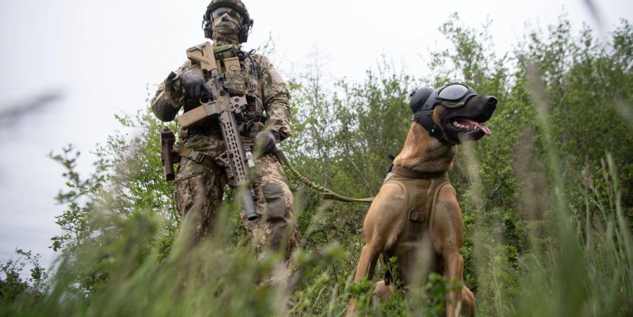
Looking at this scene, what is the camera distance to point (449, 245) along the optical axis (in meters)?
2.80

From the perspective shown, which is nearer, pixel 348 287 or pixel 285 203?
pixel 348 287

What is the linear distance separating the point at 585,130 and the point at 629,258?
21.4 feet

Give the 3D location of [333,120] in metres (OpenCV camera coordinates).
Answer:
(0.32, -0.73, 8.75)

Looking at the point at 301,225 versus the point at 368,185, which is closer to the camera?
the point at 301,225

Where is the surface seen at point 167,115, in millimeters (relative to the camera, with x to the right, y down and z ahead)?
(-1233, -359, 3787)

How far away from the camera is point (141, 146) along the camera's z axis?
0.96m

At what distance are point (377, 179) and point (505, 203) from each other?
263 cm

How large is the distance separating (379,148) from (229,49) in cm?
514

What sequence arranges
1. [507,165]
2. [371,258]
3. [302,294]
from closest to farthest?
1. [302,294]
2. [371,258]
3. [507,165]

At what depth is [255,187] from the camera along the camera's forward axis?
10.9 feet

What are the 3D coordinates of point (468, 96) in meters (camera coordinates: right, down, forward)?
(1.00, -0.41, 3.02)

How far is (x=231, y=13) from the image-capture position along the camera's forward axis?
4152 millimetres

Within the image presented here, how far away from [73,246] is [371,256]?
220 centimetres

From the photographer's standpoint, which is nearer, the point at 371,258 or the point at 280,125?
the point at 371,258

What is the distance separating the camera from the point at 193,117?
11.4ft

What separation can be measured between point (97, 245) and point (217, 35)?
354 centimetres

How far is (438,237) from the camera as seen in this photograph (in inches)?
111

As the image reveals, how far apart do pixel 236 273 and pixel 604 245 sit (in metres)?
0.94

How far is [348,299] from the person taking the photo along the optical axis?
1578 mm

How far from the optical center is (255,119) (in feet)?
12.8

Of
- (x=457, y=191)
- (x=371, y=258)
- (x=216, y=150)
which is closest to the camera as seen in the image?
(x=371, y=258)

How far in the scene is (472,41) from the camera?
31.8ft
